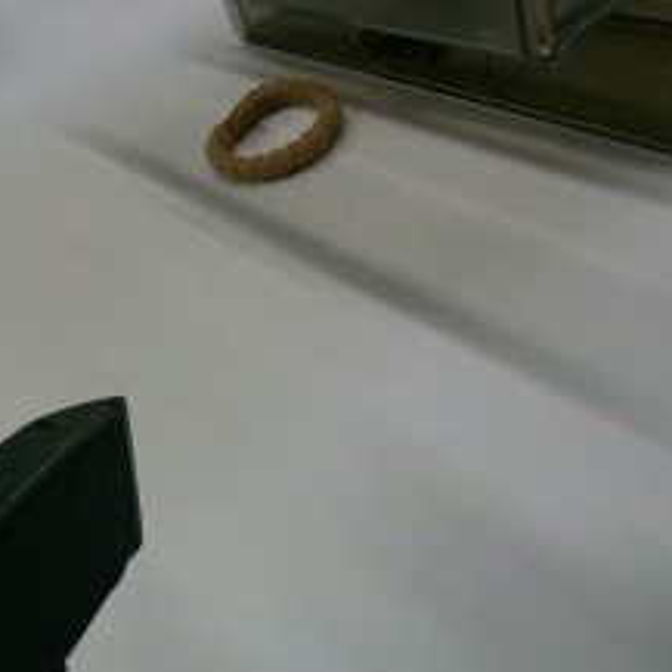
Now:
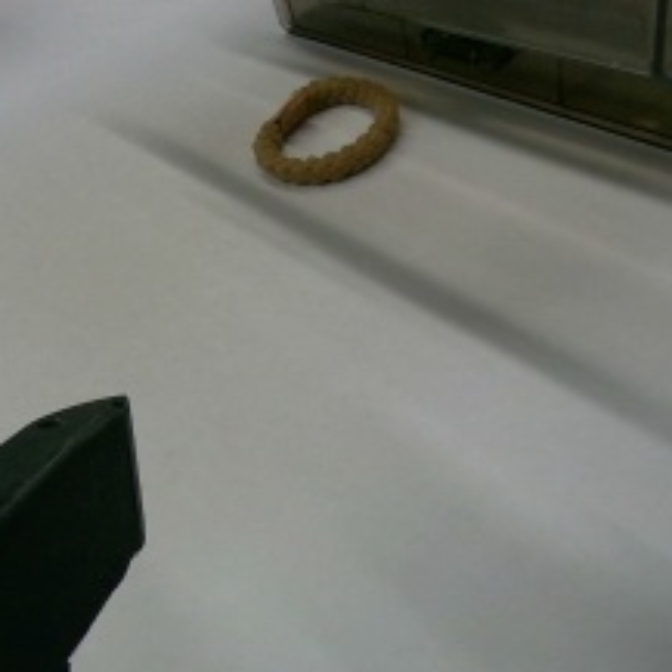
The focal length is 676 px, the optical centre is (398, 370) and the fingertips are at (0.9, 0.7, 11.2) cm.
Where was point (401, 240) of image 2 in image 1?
[341, 228]
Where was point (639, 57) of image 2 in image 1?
[506, 37]
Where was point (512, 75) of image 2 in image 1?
[445, 70]
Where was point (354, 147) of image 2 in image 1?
[298, 143]
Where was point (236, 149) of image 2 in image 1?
[190, 151]
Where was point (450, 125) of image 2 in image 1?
[391, 120]
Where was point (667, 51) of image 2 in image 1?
[529, 30]
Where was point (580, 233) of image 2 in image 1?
[507, 215]
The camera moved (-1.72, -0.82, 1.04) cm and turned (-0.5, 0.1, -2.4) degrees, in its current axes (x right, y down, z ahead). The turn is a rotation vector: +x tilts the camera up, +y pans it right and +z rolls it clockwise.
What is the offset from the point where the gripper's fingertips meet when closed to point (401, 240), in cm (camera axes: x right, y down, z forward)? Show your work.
In image 1: (341, 228)
Lens distortion: small
With the camera's turn undone = (341, 228) rotated by (0.5, -0.1, 2.4) degrees = (346, 220)
Disparity in x = 346 - 401 = -55 px
Pixels from centre = 346 - 398 = -52 px
Depth = (focal length × move right - pixels from centre × move ahead) / disparity = (676 × (-1.72) - (-52) × 1.04) / (-55) = (-1162.72 - (-54.08)) / (-55) = -1108.64 / (-55) = 20.2 cm
Right of the camera = (x - centre x) × depth / focal length = (401 - 398) × 20.2 / 676 = 0.1 cm
Down from the camera = (y - centre y) × depth / focal length = (240 - 370) × 20.2 / 676 = -3.9 cm
Offset = (right, down, depth) - fingertips = (0.1, -3.9, 20.2) - (0.9, 0.7, 11.2) = (-0.8, -4.6, 9.0) cm
Between the fingers? no
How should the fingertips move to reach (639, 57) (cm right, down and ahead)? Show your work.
In image 1: (506, 37)
Lens distortion: small
With the camera's turn undone = (506, 37) rotated by (0.5, -0.1, 2.4) degrees = (519, 35)
Disparity in x = 519 - 639 = -120 px
Pixels from centre = 519 - 398 = 121 px
Depth = (focal length × move right - pixels from centre × move ahead) / disparity = (676 × (-1.72) - 121 × 1.04) / (-120) = (-1162.72 - 125.84) / (-120) = -1288.56 / (-120) = 10.7 cm
Right of the camera = (x - centre x) × depth / focal length = (639 - 398) × 10.7 / 676 = 3.8 cm
Down from the camera = (y - centre y) × depth / focal length = (57 - 370) × 10.7 / 676 = -5.0 cm
Offset = (right, down, depth) - fingertips = (3.8, -5.0, 10.7) - (0.9, 0.7, 11.2) = (2.9, -5.7, -0.5) cm
Between the fingers? no
